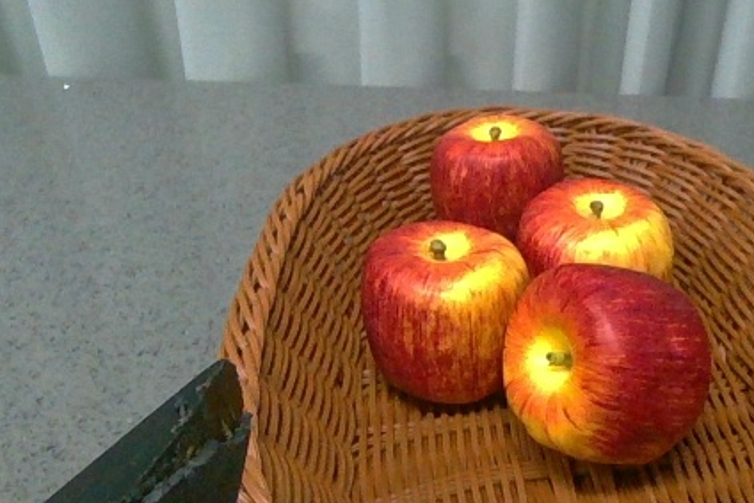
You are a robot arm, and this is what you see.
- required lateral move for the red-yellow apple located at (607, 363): right
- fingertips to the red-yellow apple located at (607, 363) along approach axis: 9.1 centimeters
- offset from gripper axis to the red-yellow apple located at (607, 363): 3.6 centimeters to the right, 8.0 centimeters down
